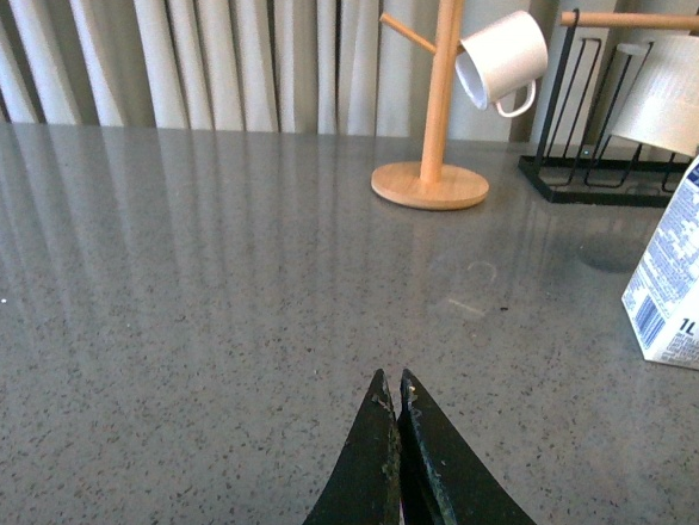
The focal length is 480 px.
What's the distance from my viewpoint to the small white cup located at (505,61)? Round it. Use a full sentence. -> From the viewpoint of this photo, the small white cup located at (505,61) is 44 centimeters away.
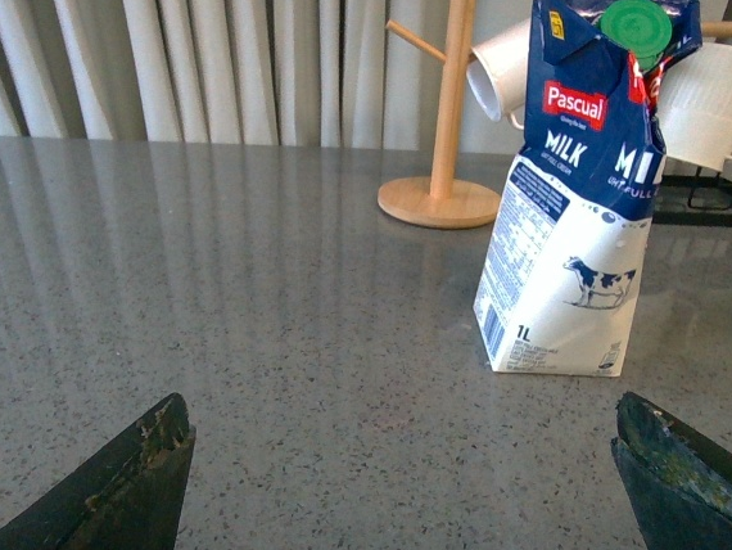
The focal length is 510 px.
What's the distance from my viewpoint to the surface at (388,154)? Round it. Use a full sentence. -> From the viewpoint of this photo, the surface at (388,154) is 72 centimeters away.
